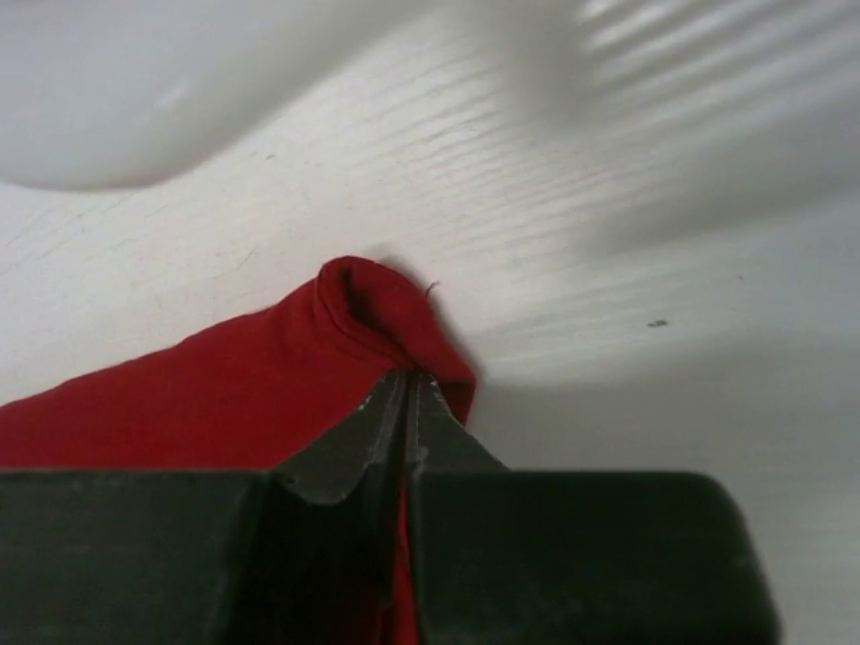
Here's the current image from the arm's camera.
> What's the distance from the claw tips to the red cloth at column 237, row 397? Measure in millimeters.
74 millimetres.
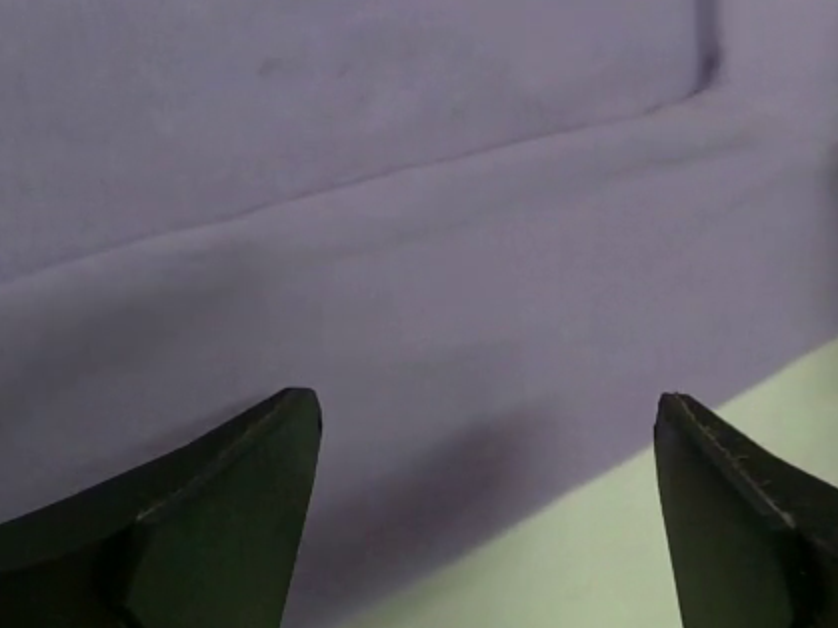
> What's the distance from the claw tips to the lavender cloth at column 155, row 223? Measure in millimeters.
70 millimetres.
